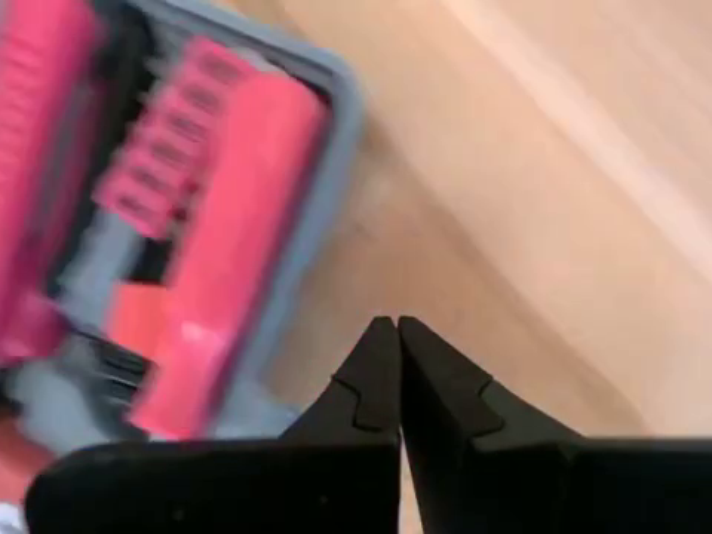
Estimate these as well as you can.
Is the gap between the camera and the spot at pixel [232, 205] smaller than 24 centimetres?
Yes
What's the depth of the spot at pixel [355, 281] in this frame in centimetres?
14.0 centimetres
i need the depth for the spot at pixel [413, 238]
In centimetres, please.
13.7 centimetres
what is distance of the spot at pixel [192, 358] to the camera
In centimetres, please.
10.8 centimetres
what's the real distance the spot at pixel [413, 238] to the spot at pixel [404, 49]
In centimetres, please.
5.3 centimetres
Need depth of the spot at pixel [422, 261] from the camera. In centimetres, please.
13.6 centimetres
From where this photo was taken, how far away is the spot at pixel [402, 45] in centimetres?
13.6 centimetres
